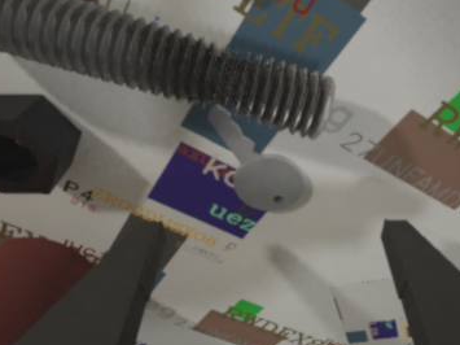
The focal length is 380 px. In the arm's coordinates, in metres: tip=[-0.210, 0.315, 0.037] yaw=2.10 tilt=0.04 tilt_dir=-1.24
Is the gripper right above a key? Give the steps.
Key: at (258, 169)
Going straight down, the gripper lands at: (276, 180)
Offset right in the picture ≈ -0.007 m
Offset up in the picture ≈ 0.006 m
Picture right, in the arm's axes = (cos(yaw), sin(yaw)) = (cos(2.10), sin(2.10)) = (-0.505, 0.863)
Picture up, in the arm's axes = (-sin(yaw), cos(yaw)) = (-0.863, -0.505)
Move = offset right × picture right + offset up × picture up = -0.007 × (-0.505, 0.863) + 0.006 × (-0.863, -0.505) = (-0.002, -0.009) m
New position = tip + move = (-0.210, 0.315) + (-0.002, -0.009) = (-0.212, 0.306) m
Length of the move = √((-0.002)² + (-0.009)²) = 0.009 m
Lined up (within 0.02 m)? 0.009 < 0.02, so yes
